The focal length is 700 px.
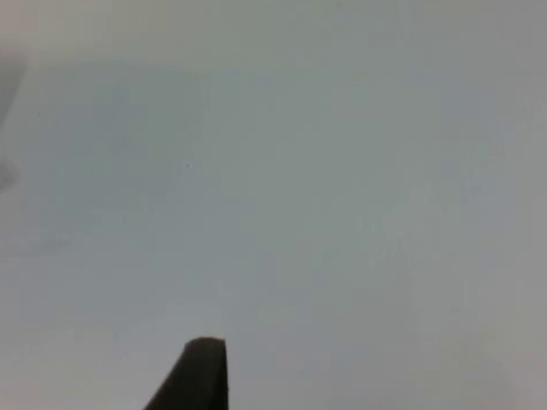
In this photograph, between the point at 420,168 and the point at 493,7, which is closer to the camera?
the point at 420,168

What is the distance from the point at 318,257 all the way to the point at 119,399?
157 mm

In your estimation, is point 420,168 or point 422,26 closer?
point 420,168

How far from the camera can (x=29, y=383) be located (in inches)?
16.42

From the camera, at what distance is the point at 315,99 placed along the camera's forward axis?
575 mm

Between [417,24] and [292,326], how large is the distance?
1.092 ft

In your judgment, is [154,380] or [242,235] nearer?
[154,380]

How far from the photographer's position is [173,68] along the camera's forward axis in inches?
23.73

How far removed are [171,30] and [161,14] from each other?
27mm

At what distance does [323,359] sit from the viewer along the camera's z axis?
42.5 cm

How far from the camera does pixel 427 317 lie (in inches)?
17.42

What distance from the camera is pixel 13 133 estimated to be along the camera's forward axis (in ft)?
1.817

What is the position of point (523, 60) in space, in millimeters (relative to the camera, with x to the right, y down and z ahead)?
(212, -124, 603)

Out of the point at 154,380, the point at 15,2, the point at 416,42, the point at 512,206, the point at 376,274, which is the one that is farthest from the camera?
the point at 15,2

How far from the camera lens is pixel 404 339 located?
1.420ft

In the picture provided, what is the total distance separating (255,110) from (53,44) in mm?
204

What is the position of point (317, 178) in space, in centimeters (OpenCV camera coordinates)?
(3.2, -2.0, 51.9)

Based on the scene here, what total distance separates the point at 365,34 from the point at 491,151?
168mm

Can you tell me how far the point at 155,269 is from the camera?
18.44 inches

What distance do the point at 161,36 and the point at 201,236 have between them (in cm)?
23.5

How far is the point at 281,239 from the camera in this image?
483mm

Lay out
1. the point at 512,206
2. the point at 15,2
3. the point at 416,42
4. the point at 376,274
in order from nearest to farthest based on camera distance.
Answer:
the point at 376,274 < the point at 512,206 < the point at 416,42 < the point at 15,2

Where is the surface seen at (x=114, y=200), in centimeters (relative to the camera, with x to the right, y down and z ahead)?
(-11.6, -0.3, 50.8)
